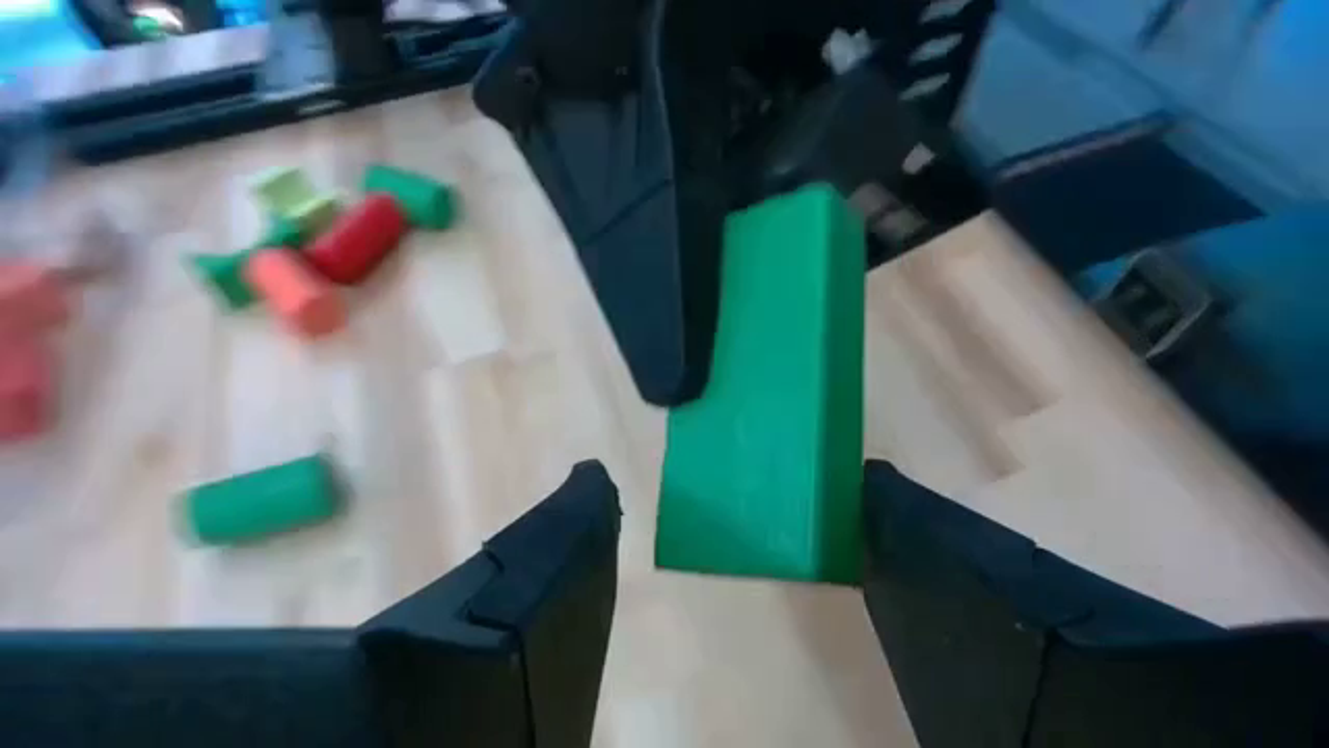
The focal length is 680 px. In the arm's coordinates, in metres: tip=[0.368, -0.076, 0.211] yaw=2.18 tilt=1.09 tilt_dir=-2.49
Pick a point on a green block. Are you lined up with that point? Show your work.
Green block: pixel (769, 385)
Spot straight below the gripper: (733, 497)
Error right in the picture ≈ 0.006 m
Error up in the picture ≈ 0.009 m
Picture right, in the arm's axes = (cos(yaw), sin(yaw)) = (cos(2.18), sin(2.18)) = (-0.572, 0.820)
Picture up, in the arm's axes = (-sin(yaw), cos(yaw)) = (-0.820, -0.572)
Move = error right × picture right + error up × picture up = 0.006 × (-0.572, 0.820) + 0.009 × (-0.820, -0.572) = (-0.011, 0.000) m
Target = tip + move = (0.368, -0.076) + (-0.011, 0.000) = (0.357, -0.076) m
Distance to move = √((-0.011)² + 0.000²) = 0.011 m
Lined up (within 0.02 m)? 0.011 < 0.02, so yes
